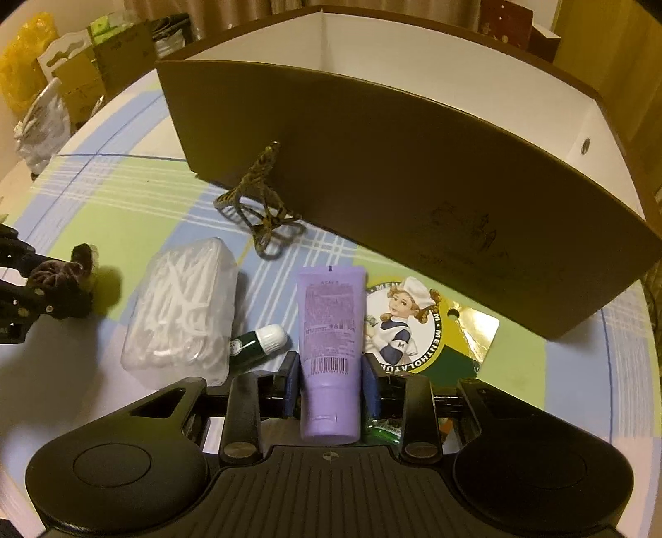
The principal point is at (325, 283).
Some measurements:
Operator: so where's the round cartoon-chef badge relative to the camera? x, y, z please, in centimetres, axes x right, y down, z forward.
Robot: 4.4, 2.1, 18.3
